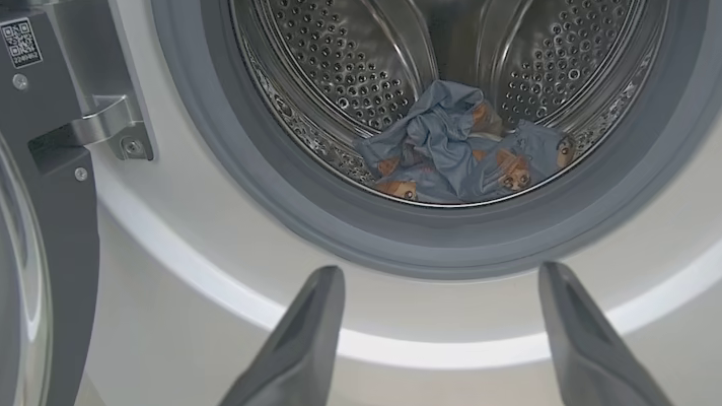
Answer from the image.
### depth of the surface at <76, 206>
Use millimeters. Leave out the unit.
280

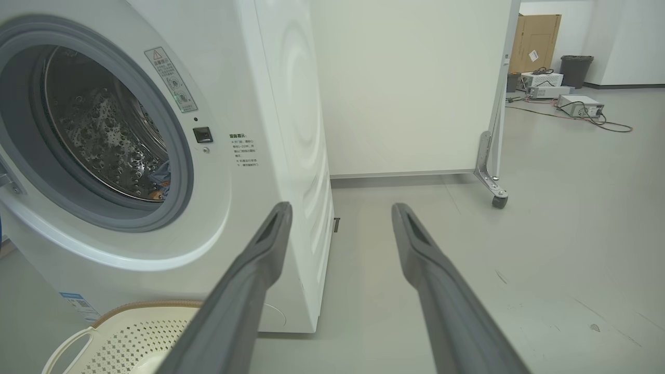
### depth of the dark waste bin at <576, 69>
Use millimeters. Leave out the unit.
2172

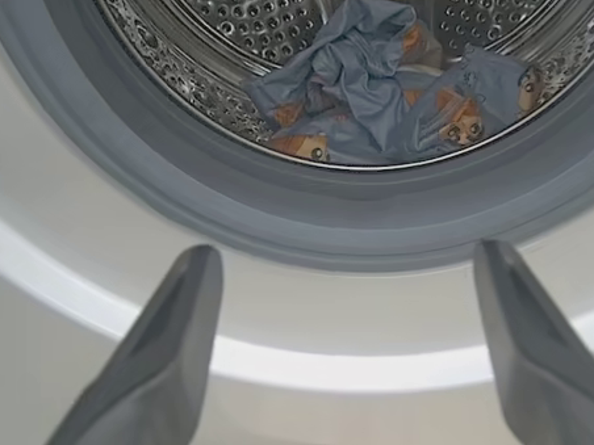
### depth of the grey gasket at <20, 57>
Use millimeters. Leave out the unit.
274

